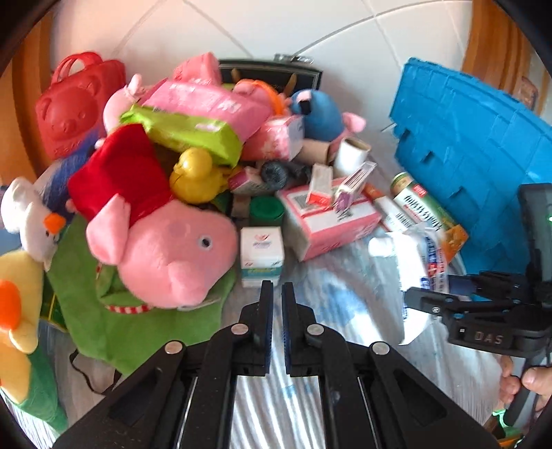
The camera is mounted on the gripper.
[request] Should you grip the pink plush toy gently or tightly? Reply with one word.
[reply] Gently
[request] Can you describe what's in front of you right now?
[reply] I see a crowded pile of plush toys, small boxes, packets and other odds and ends on a pale, shiny surface. A large blue container stands on the right, and black gripper parts reach in from the bottom and right edges. A big pink plush toy with a red hat stands out on the left.
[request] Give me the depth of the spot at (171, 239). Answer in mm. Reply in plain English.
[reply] Its depth is about 139 mm.
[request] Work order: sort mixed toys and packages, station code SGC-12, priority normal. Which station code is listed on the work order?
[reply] Station code SGC-12
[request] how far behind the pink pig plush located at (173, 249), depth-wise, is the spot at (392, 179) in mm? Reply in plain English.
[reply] Looks like 267 mm.
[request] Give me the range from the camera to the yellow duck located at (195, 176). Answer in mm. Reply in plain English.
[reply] Approximately 173 mm.
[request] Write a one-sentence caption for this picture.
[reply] A black gripper faces a colorful jumble of plush toys and packages beside a blue container.
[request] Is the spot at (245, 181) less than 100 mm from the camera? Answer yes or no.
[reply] no
